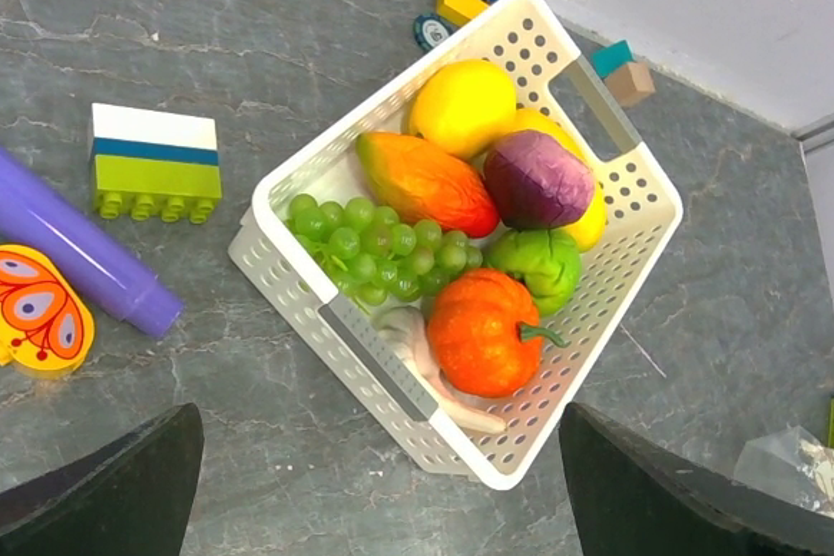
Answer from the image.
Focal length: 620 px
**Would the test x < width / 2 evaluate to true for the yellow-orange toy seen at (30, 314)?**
yes

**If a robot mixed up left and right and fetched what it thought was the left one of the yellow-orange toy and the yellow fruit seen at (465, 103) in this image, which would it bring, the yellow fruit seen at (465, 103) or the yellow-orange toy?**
the yellow fruit

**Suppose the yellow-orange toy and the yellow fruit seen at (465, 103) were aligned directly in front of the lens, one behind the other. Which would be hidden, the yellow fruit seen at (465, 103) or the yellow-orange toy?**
the yellow fruit

